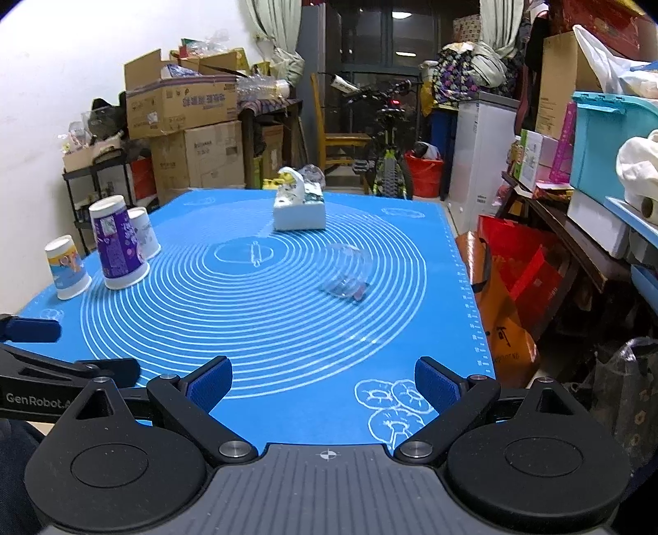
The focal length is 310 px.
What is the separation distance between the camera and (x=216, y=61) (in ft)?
3.72

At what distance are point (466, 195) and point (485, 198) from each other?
12.1cm

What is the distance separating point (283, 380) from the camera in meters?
0.27

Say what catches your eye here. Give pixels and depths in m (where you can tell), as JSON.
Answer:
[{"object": "blue baking mat", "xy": [288, 329], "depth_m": 0.323}, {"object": "clear plastic cup", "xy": [346, 272]}]

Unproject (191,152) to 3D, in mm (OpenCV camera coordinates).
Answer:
(-565, -561, 1086)

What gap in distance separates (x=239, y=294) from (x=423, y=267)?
0.26 metres

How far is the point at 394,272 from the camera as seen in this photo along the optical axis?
0.42m

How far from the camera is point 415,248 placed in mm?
485

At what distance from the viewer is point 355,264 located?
1.449 ft

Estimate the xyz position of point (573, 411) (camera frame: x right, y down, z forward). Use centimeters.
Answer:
(6.9, 3.4, 6.1)

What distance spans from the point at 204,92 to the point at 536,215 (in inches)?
58.04

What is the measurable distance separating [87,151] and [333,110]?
2.31 metres

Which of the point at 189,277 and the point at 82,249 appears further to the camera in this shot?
the point at 82,249

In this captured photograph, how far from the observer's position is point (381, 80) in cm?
265.6

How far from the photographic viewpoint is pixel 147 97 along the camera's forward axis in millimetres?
867

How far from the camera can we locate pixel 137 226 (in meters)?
0.42

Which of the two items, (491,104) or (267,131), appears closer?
(491,104)

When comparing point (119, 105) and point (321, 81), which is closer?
point (119, 105)
